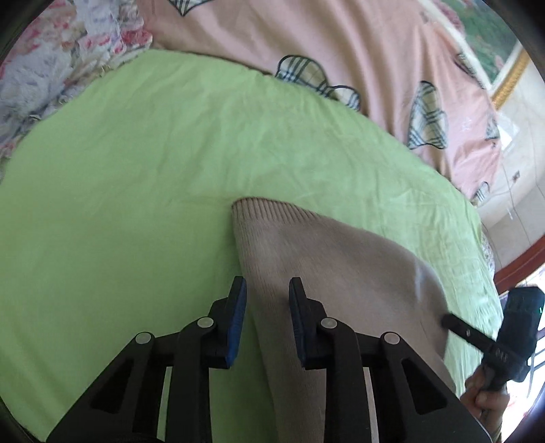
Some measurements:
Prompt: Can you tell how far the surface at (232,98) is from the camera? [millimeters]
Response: 246 mm

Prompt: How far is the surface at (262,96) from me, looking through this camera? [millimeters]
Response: 278 mm

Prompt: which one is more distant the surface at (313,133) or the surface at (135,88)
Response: The surface at (313,133)

